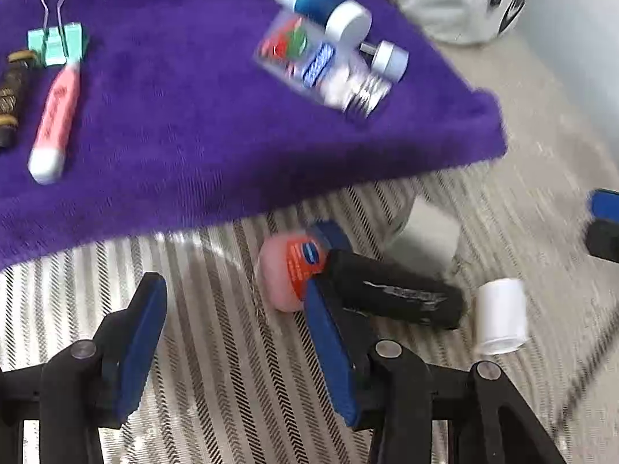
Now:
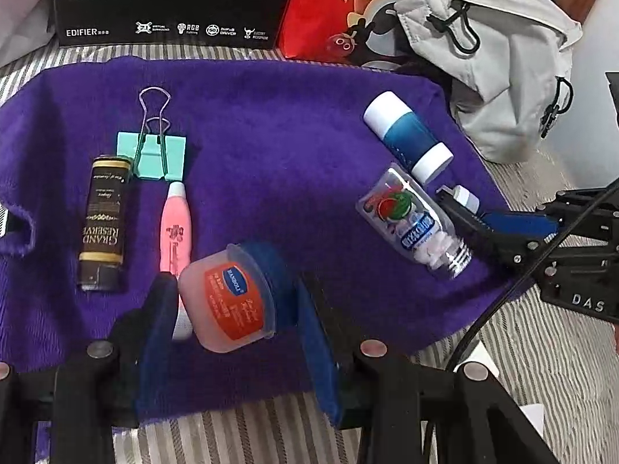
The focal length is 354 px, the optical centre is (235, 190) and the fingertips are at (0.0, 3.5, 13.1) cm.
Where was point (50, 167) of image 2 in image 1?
out of view
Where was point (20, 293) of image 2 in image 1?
out of view
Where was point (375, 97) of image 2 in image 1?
out of view
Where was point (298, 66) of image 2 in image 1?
out of view
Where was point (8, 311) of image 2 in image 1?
out of view
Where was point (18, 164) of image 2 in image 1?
out of view
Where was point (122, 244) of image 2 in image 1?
[18, 111]
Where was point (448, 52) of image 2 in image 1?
out of view
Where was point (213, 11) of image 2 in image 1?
out of view
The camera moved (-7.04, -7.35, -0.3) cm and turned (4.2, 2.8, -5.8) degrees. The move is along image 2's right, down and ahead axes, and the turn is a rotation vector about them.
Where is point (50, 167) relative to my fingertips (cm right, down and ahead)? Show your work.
In image 1: out of view, so can't triangulate
Depth by eye ≈ 18.5 cm
Right of the camera ≈ -10.7 cm
Down from the camera ≈ -1.3 cm
From the fingertips = (right, down, depth) - fingertips = (-10.7, -1.3, 18.5) - (0.0, 3.5, 13.1) = (-10.7, -4.8, 5.4) cm
Between the fingers? no
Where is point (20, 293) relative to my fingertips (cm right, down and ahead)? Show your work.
In image 1: out of view, so can't triangulate
Depth by eye ≈ 12.6 cm
Right of the camera ≈ -9.2 cm
Down from the camera ≈ 4.4 cm
From the fingertips = (right, down, depth) - fingertips = (-9.2, 4.4, 12.6) - (0.0, 3.5, 13.1) = (-9.2, 0.9, -0.5) cm
Between the fingers? no
